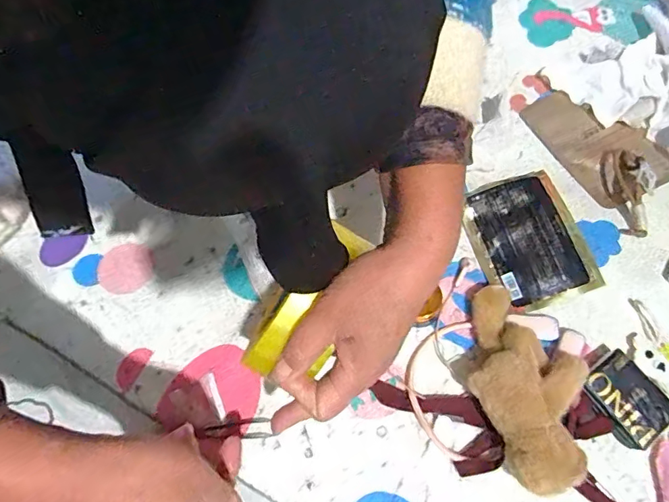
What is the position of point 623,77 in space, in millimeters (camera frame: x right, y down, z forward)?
(357, -214, 557)

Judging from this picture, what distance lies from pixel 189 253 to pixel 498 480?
397 mm

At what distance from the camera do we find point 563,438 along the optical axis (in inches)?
15.07

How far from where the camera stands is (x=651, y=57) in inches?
21.96

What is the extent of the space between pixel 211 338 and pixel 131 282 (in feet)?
0.397

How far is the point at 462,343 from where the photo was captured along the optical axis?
0.482 meters

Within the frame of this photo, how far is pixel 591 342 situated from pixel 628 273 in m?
0.087

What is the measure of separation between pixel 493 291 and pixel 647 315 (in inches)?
6.20

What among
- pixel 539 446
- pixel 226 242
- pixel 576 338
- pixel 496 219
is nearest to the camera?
pixel 539 446

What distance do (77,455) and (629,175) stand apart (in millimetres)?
557

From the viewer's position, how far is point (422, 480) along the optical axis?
43.7cm

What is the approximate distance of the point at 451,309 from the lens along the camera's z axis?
0.501m

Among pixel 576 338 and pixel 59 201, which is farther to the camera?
pixel 576 338

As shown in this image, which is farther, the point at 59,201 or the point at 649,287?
the point at 649,287

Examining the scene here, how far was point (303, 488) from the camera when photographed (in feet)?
1.478

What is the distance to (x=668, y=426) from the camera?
1.342 feet

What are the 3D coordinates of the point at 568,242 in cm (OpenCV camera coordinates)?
(24.9, -0.8, 49.2)

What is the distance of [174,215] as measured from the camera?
588 mm

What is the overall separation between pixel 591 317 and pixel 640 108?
0.910 ft

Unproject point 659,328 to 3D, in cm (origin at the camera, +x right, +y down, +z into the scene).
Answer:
(32.5, 7.7, 45.4)

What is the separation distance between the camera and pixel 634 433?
406 millimetres

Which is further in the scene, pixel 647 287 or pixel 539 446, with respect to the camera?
pixel 647 287

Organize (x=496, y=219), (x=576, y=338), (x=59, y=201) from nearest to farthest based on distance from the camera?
1. (x=59, y=201)
2. (x=576, y=338)
3. (x=496, y=219)
